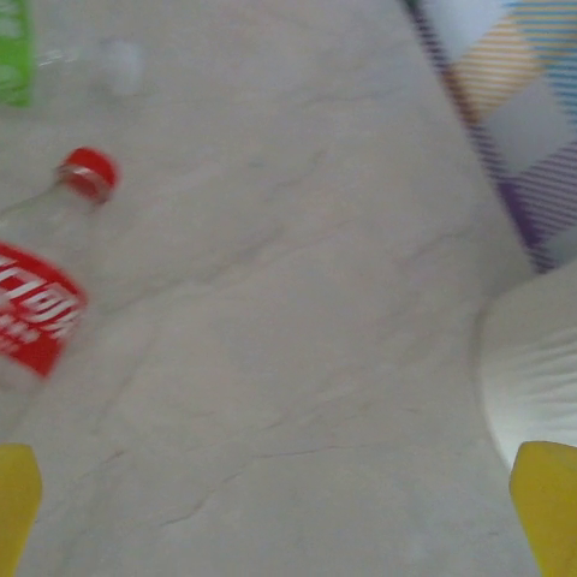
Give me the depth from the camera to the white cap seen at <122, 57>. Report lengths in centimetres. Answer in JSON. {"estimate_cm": 29.5}
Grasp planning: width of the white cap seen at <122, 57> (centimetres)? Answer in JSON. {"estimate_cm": 2.8}
